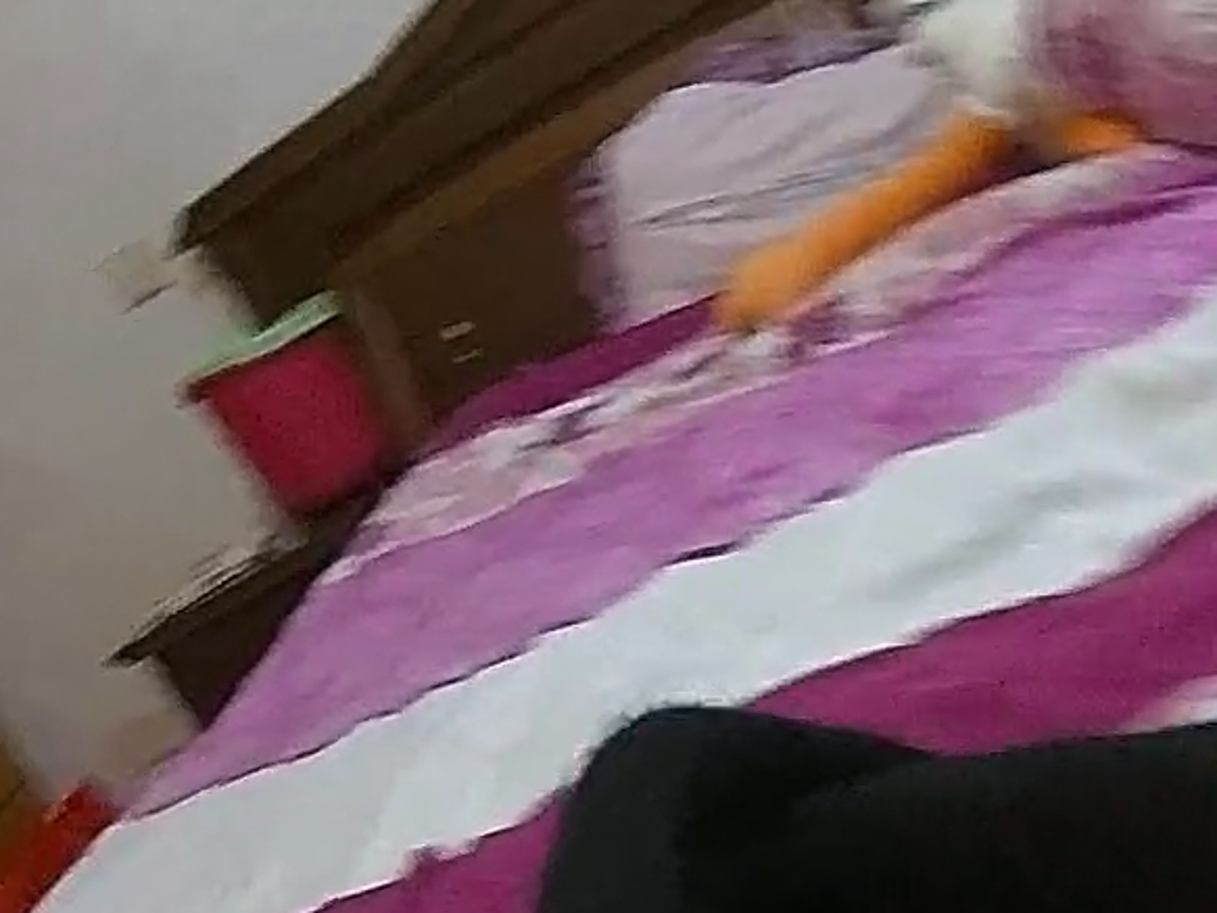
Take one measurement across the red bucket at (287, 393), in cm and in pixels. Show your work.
True size: about 20.2 cm
Opposite edges: (241, 455), (362, 377)
Size in the image = sqrt((362 - 241)^2 + (455 - 377)^2) = 144 px
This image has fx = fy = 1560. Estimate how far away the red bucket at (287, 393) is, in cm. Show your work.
Depth = focal length * true size / size in the image = 1560 * 20.2 / 144 = 218.8 cm
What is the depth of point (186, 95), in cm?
219.8
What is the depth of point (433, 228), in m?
2.094
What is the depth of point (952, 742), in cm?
51.7
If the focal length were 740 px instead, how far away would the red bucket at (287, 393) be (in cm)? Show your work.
Depth = focal length * true size / size in the image = 740 * 20.2 / 144 = 103.8 cm
